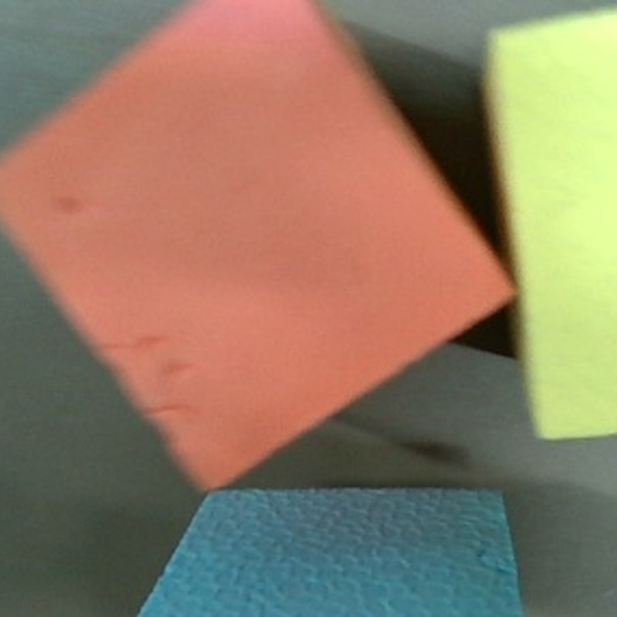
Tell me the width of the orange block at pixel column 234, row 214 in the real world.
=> 5.8 centimetres.
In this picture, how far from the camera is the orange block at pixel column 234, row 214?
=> 12.3 centimetres.
